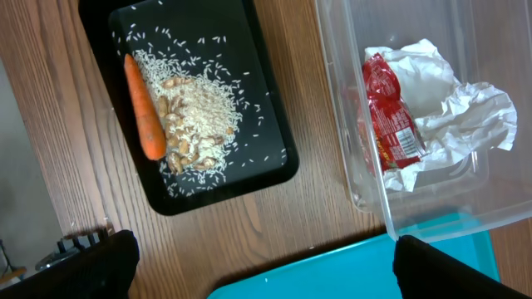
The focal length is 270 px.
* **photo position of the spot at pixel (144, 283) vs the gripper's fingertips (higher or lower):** Lower
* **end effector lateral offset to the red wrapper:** Right: 14.5 cm
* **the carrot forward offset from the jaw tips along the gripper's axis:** 24.1 cm
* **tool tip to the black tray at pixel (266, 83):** 27.7 cm
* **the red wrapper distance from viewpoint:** 31.5 cm
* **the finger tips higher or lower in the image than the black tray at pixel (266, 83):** Lower
